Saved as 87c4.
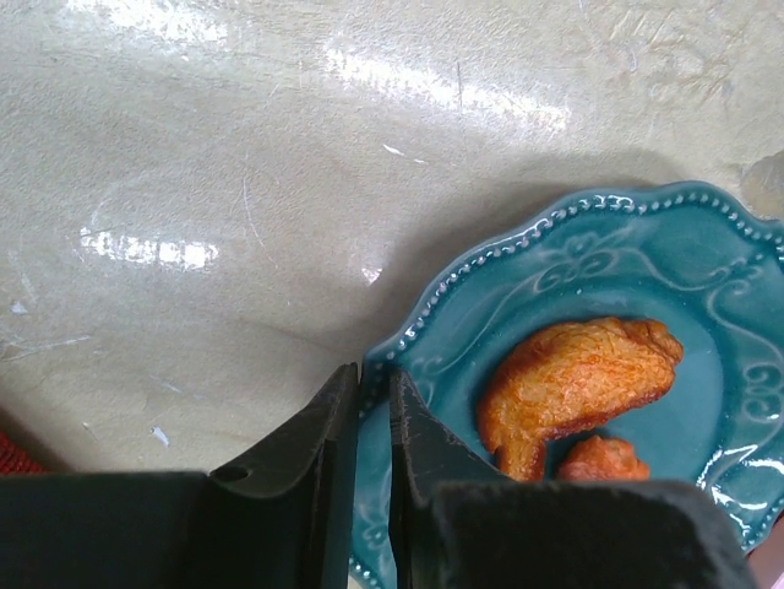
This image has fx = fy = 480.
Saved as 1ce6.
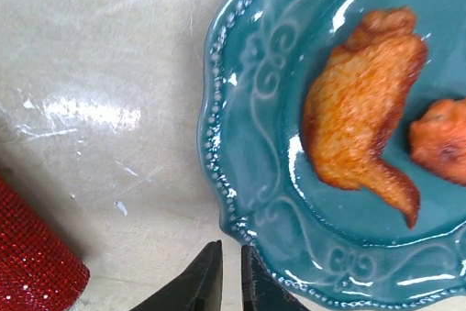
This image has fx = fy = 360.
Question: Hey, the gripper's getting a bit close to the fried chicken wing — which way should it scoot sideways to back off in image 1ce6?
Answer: Left.

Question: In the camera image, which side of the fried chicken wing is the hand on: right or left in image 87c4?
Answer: Left.

